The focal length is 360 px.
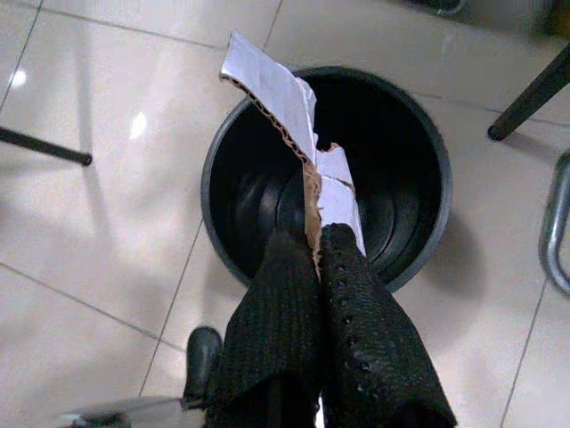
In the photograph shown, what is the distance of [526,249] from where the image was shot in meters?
0.56

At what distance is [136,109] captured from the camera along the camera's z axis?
74.8 centimetres

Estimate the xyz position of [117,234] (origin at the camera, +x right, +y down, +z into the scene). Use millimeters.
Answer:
(-342, 50, 737)

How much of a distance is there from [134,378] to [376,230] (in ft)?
1.79

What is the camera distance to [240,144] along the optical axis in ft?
1.49

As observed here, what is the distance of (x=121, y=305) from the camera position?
71.7 centimetres

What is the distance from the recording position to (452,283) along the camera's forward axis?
1.914ft

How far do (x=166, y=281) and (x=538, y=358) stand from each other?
0.64m

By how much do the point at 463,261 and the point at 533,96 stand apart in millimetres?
262

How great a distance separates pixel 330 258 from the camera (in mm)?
74

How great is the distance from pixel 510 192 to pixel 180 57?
66.6 centimetres

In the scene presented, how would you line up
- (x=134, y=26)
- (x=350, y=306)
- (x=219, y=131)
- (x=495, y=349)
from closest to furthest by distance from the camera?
(x=350, y=306) < (x=219, y=131) < (x=495, y=349) < (x=134, y=26)

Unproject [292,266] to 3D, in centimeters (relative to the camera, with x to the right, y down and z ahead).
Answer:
(0.2, 1.1, 7.1)

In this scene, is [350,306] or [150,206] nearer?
[350,306]

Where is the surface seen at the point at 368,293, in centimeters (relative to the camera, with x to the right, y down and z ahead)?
(1.5, 1.5, 6.4)

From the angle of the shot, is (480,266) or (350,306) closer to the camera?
(350,306)

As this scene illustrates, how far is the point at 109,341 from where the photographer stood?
28.43 inches

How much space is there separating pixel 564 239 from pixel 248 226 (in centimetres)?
48.1

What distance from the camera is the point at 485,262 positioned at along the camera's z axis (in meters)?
0.57

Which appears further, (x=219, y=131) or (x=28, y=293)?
(x=28, y=293)

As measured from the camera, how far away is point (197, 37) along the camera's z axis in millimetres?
733

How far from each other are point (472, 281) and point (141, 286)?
600mm

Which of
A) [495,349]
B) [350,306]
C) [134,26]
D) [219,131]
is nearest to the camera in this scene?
[350,306]
